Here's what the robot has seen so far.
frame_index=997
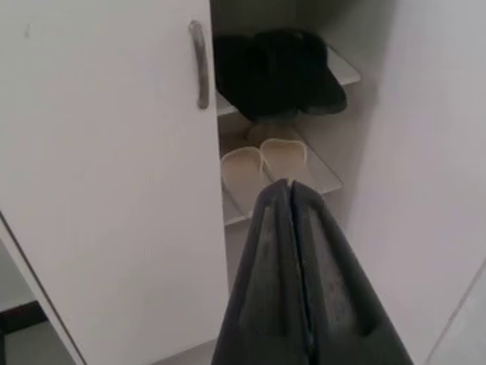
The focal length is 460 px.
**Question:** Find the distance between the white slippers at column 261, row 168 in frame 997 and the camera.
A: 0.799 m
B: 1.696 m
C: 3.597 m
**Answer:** A: 0.799 m

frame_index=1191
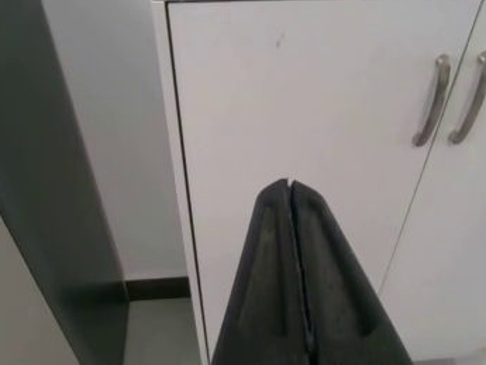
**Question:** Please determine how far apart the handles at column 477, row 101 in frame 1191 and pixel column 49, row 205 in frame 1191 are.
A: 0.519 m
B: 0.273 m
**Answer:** A: 0.519 m

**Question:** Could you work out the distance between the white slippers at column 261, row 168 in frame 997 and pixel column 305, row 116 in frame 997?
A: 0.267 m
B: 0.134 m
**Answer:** B: 0.134 m

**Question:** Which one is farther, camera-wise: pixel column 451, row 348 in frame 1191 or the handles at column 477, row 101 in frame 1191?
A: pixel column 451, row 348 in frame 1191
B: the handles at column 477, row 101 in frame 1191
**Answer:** A: pixel column 451, row 348 in frame 1191

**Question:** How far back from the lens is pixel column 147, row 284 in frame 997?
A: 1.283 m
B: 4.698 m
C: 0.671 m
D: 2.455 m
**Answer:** C: 0.671 m

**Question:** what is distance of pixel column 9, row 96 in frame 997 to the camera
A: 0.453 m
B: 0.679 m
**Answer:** A: 0.453 m

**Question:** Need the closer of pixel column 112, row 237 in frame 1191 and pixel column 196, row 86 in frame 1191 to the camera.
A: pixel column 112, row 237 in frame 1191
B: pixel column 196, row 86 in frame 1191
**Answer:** B: pixel column 196, row 86 in frame 1191

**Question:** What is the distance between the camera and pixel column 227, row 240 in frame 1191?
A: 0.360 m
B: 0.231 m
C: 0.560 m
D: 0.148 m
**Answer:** C: 0.560 m

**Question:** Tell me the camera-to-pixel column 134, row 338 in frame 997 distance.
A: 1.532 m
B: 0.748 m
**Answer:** B: 0.748 m

